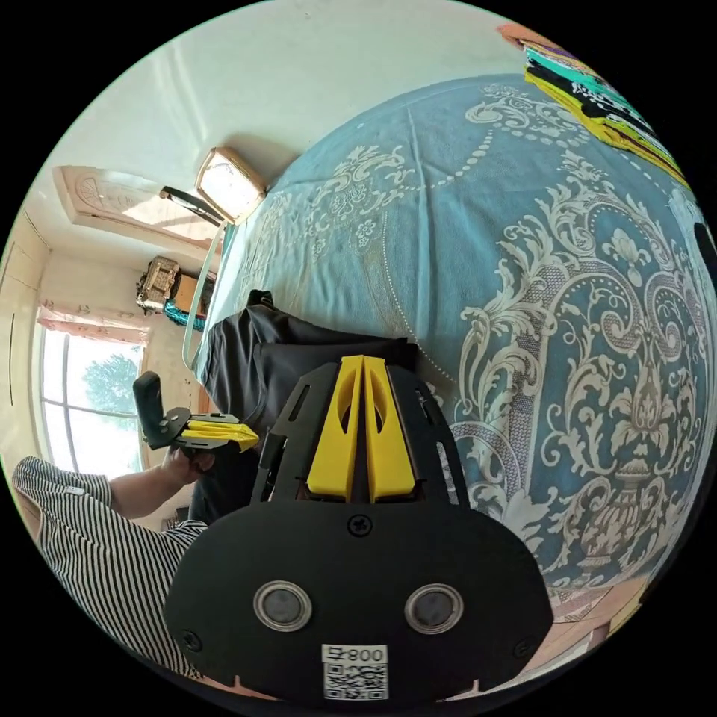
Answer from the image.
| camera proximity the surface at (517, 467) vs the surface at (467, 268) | surface at (517, 467) |
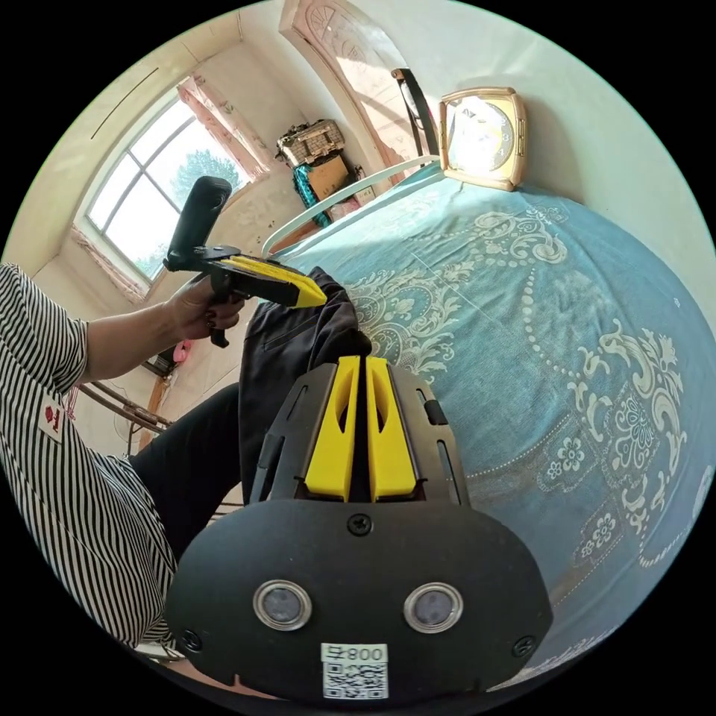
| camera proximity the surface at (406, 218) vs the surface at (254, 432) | surface at (254, 432) |
